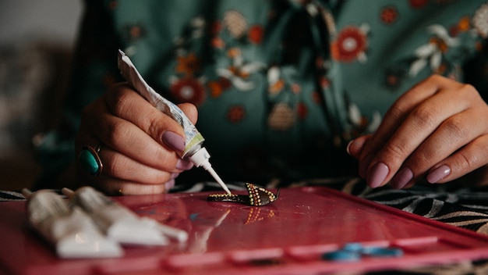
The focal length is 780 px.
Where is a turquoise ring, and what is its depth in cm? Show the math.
Location: (90, 160)
Endpoints: (85, 146), (97, 175)
Apparent size = sqrt((97 - 85)^2 + (175 - 146)^2) = 31 px
Actual size ≈ 2.2 cm
Distance from the camera = focal length * actual size / apparent size = 780 * 2.2 / 31 = 55.4 cm
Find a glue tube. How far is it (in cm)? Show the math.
Location: (174, 114)
Endpoints: (119, 50), (230, 194)
Apparent size = sqrt((230 - 119)^2 + (194 - 50)^2) = 182 px
Actual size ≈ 12.5 cm
Distance from the camera = focal length * actual size / apparent size = 780 * 12.5 / 182 = 53.6 cm
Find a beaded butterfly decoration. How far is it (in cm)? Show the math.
Location: (249, 199)
Endpoints: (206, 198), (278, 194)
Apparent size = sqrt((278 - 206)^2 + (198 - 194)^2) = 72 px
Actual size ≈ 4.9 cm
Distance from the camera = focal length * actual size / apparent size = 780 * 4.9 / 72 = 53.1 cm
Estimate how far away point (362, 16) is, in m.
0.778
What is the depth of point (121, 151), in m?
0.563
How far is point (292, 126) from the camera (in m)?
0.756
